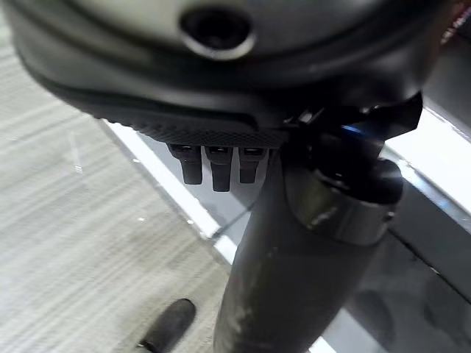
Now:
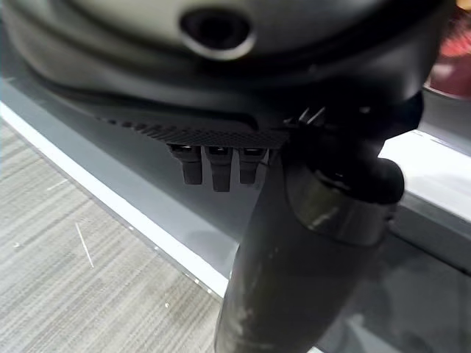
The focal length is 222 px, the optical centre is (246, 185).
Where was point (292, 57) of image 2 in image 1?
on the gripper
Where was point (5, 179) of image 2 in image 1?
[6, 74]
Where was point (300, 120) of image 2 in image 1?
on the gripper
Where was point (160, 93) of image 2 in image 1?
on the gripper
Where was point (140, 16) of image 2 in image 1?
on the gripper
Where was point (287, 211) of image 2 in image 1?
on the gripper
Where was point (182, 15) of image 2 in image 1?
on the gripper
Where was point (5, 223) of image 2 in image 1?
[2, 116]
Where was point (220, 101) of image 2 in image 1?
on the gripper
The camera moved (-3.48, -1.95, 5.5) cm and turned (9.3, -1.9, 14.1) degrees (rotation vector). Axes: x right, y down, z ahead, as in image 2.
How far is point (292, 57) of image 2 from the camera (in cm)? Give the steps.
In image 1: it moves with the camera, so can't triangulate
Depth by eye ≈ 4.7 cm
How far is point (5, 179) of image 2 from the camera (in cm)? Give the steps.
In image 1: (6, 74)
Lens distortion: too large to triangulate
Depth by eye ≈ 53.6 cm
